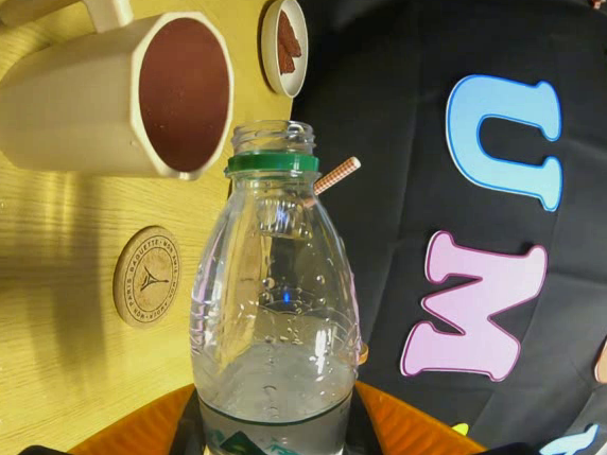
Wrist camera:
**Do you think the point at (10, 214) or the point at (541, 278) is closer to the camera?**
The point at (10, 214).

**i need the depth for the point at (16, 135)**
Approximately 11.2 centimeters.

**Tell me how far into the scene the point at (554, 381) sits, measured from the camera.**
Approximately 61.4 centimeters.

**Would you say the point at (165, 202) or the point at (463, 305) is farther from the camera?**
The point at (463, 305).

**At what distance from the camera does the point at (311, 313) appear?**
Approximately 10.0 centimeters.

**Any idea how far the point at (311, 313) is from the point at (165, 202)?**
Approximately 22.7 centimeters.

